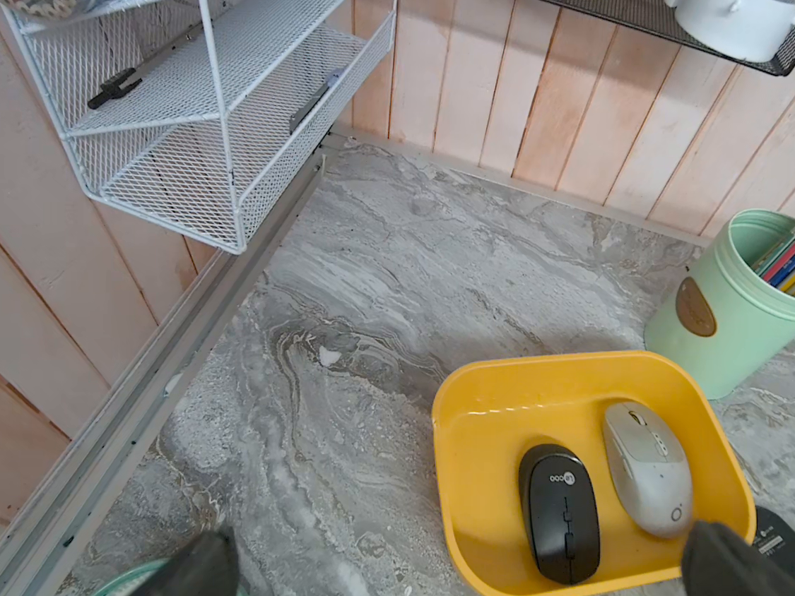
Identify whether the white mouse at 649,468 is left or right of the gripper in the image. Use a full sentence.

Relative to the gripper, the white mouse at 649,468 is on the right.

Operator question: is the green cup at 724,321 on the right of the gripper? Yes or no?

yes

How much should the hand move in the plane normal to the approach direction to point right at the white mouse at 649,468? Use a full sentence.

To center the white mouse at 649,468 on the tool axis, the gripper moves 15.2 centimeters to the right and 21.5 centimeters down.

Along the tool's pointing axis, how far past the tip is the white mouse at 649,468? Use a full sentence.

Measured along the approach axis, the fingertips are short of the white mouse at 649,468 by 21.1 centimeters.

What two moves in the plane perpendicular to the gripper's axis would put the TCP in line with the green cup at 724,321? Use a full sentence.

The alignment correction needed for the green cup at 724,321 in gripper coordinates is 22.7 centimeters to the right and 13.1 centimeters down.

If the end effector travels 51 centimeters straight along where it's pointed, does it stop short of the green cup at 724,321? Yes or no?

no

